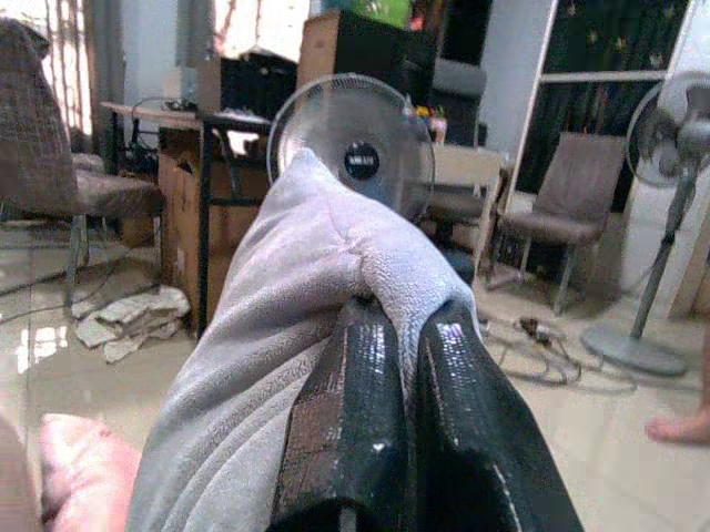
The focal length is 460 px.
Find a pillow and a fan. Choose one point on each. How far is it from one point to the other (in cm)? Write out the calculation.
Pillow: pixel (90, 466), depth: about 44.9 cm
Fan: pixel (356, 122), depth: about 108.6 cm
Difference across the image: about 60.2 cm
Depth difference = 108.6 - 44.9 = 63.7 cm
Straight-line distance = sqrt(difference across the image^2 + depth difference^2) = sqrt(60.2^2 + 63.7^2) = 87.6 cm
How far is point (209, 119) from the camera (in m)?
1.037
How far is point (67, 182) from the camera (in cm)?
121.7
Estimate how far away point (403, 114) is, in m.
1.133
